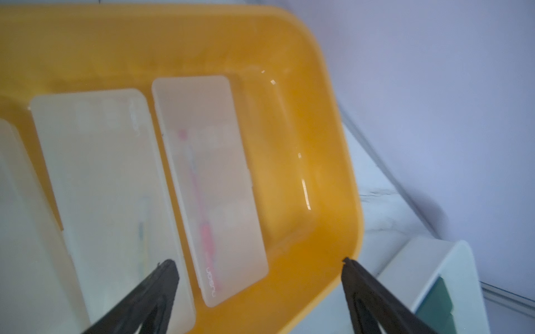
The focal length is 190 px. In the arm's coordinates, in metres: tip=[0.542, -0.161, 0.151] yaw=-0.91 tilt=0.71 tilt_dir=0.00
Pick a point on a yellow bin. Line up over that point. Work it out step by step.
Yellow bin: pixel (77, 48)
Spot straight below the gripper: (216, 227)
Offset right in the picture ≈ -0.097 m
Offset up in the picture ≈ 0.123 m
Picture right, in the arm's axes = (cos(yaw), sin(yaw)) = (cos(-0.91), sin(-0.91)) = (0.614, -0.790)
Picture up, in the arm's axes = (-sin(yaw), cos(yaw)) = (0.790, 0.614)
Move = offset right × picture right + offset up × picture up = -0.097 × (0.614, -0.790) + 0.123 × (0.790, 0.614) = (0.038, 0.152) m
New position = tip + move = (0.542, -0.161) + (0.038, 0.152) = (0.580, -0.009) m
Length of the move = √(0.038² + 0.152²) = 0.157 m
Already lined up (within 0.02 m)? 0.157 ≥ 0.02, so no
